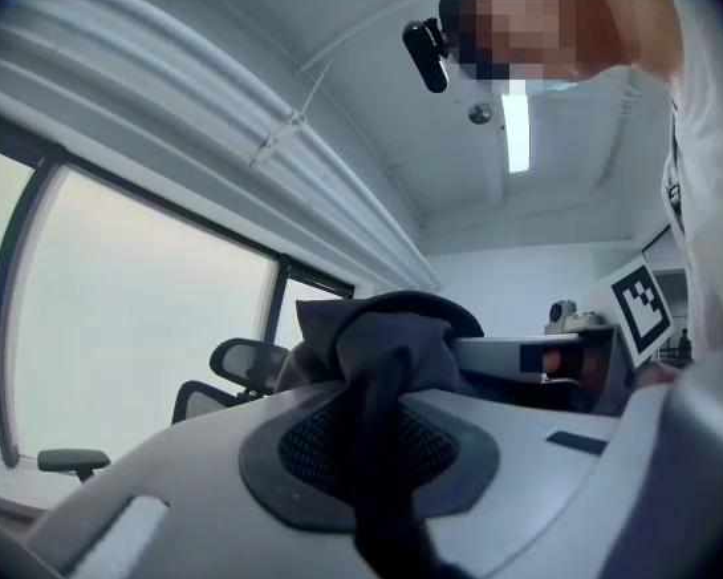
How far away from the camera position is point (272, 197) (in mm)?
1131

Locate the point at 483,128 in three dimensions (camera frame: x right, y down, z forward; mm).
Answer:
(1161, -1509, 1399)

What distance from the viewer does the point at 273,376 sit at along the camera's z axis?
63.2 cm

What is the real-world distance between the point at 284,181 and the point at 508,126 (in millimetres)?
1630

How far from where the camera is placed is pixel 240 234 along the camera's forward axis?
3.966 feet

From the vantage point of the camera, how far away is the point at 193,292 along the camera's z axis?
1014mm

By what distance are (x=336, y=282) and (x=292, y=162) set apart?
49.28 inches

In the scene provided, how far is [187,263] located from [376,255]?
4.931 feet

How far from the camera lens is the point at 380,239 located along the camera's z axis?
60.92 inches

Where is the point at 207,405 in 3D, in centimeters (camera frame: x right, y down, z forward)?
(-55.0, 42.4, 55.7)

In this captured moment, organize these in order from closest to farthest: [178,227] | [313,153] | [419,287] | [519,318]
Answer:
[313,153] < [178,227] < [519,318] < [419,287]

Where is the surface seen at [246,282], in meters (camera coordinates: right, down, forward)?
(-0.829, -0.049, 1.318)

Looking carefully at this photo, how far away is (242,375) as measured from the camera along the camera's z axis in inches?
24.86

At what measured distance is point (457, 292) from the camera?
251.4 cm

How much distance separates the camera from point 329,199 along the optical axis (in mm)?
1111

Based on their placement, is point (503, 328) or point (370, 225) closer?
point (370, 225)

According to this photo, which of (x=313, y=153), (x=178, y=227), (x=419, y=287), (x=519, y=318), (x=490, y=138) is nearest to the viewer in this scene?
(x=313, y=153)

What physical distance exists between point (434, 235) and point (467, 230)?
1.625ft

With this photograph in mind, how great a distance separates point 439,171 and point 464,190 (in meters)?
0.511

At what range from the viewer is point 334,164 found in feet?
2.772

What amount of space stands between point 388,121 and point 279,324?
216.3 centimetres

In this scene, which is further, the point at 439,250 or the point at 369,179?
the point at 439,250
